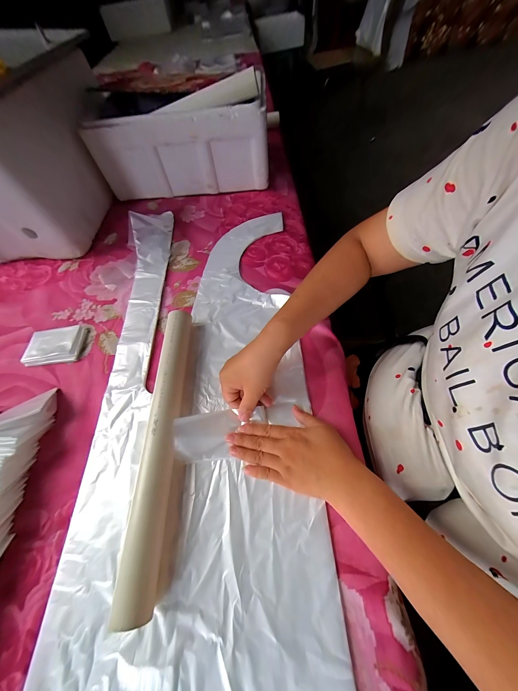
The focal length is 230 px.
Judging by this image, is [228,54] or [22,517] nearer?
[22,517]

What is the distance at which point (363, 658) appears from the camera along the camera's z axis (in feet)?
0.716

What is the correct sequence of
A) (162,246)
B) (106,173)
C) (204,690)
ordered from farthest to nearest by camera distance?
(106,173) > (162,246) > (204,690)

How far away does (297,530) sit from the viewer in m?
0.264

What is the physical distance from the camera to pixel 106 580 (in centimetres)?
25.0

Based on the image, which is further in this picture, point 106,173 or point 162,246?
point 106,173

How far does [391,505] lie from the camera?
0.725 feet

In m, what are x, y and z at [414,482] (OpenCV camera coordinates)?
(0.181, 0.159, 0.273)

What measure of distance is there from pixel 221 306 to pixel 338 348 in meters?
0.215

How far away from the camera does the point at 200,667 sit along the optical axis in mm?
220

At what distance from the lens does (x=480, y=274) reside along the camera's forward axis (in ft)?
0.652

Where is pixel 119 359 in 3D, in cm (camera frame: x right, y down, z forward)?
(-22.7, 2.2, 38.2)

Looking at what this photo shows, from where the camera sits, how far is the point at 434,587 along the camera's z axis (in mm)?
182

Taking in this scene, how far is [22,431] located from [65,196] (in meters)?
0.453

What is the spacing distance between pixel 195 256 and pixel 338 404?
0.402m

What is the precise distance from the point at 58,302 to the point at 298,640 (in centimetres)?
60.5

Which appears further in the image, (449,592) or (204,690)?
(204,690)

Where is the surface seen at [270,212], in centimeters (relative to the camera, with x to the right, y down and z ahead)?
(2.7, -31.1, 54.6)

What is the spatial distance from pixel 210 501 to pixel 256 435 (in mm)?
94

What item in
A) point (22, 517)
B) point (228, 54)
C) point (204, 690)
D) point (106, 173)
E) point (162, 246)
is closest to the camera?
point (204, 690)

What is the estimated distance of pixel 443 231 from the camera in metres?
0.236

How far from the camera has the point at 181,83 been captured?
0.512m

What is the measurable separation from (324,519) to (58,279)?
62.8 centimetres
